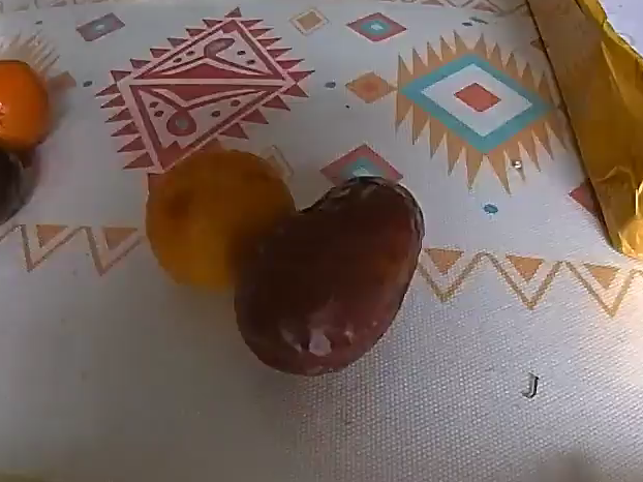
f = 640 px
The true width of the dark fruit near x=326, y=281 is 0.029 m.
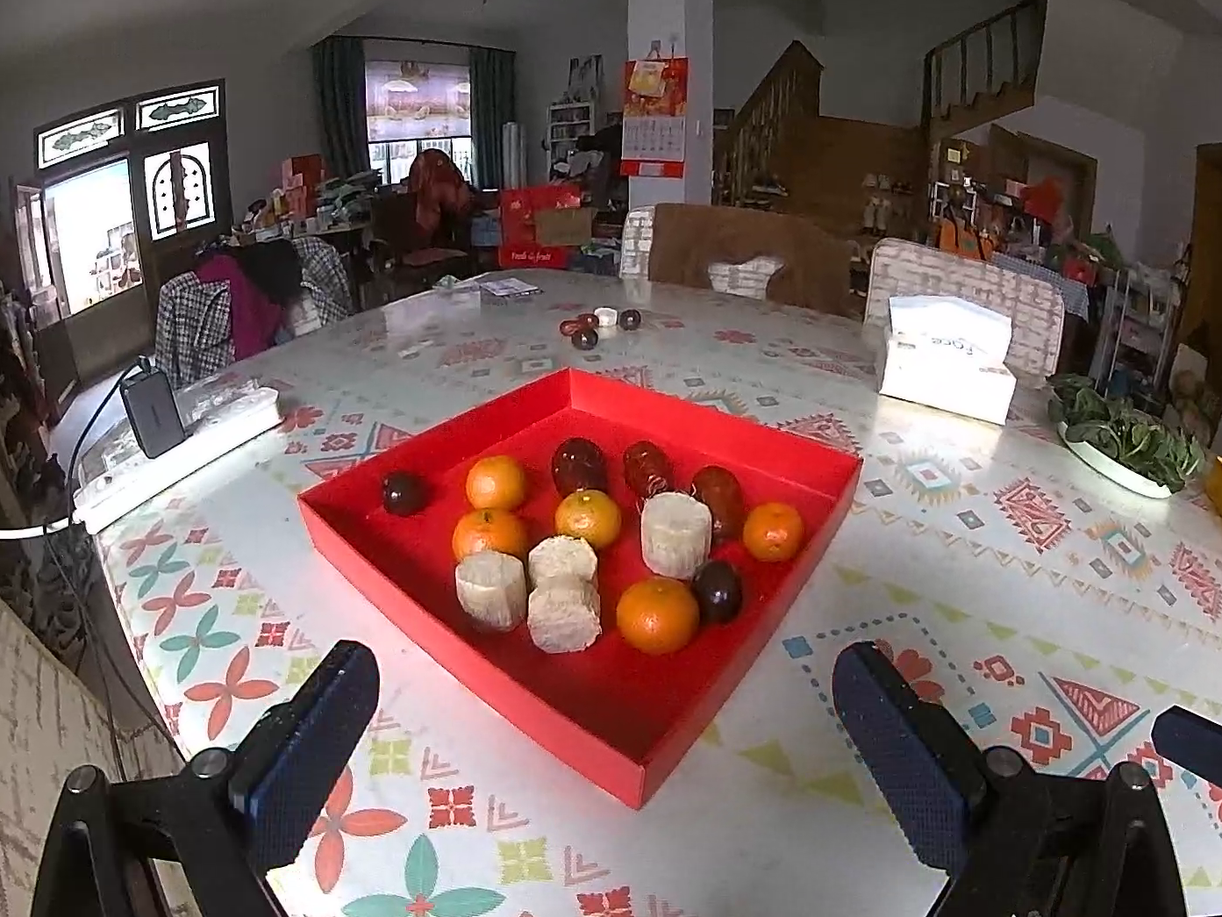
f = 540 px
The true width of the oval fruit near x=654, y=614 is 0.033 m.
